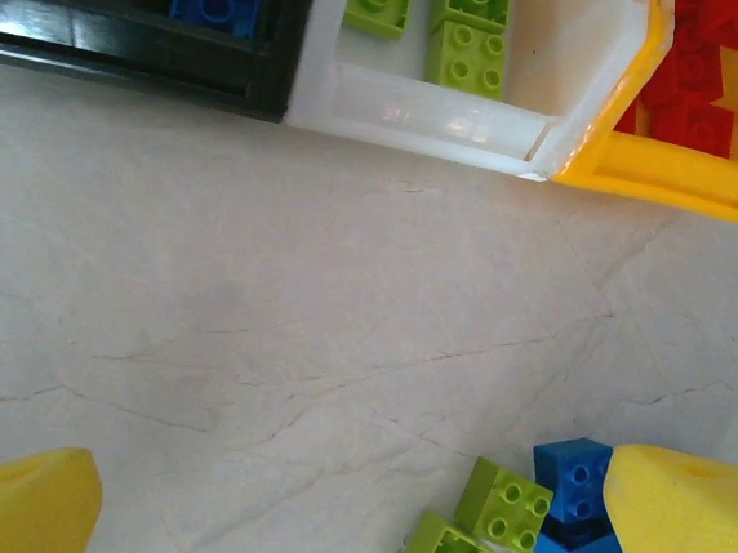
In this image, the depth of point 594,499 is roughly 23.9 centimetres.
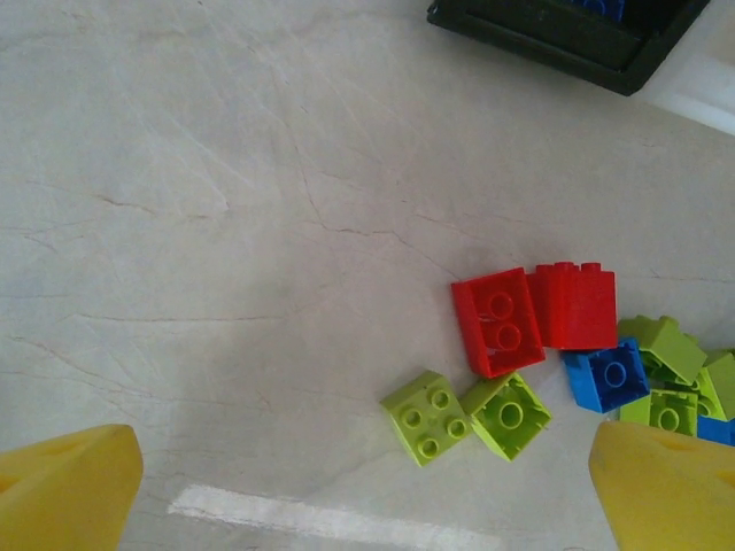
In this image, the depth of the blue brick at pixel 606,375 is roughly 23.4 centimetres.
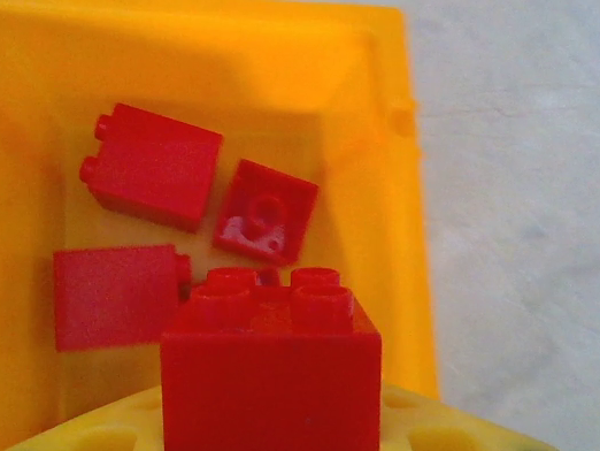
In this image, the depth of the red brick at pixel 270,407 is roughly 5.9 centimetres.
